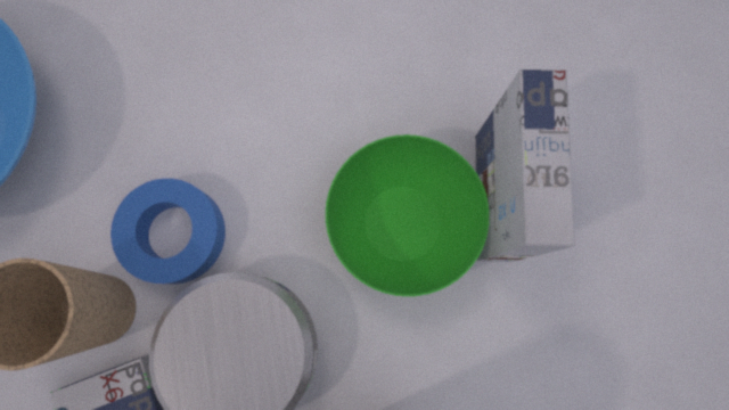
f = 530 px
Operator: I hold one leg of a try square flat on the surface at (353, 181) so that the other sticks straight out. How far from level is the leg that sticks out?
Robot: approx. 30 degrees
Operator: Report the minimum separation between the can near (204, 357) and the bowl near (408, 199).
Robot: approx. 1.3 inches
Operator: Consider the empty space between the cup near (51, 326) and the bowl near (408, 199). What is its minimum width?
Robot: approx. 4.6 inches
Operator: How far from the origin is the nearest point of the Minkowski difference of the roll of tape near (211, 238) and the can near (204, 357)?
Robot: approx. 0.3 inches
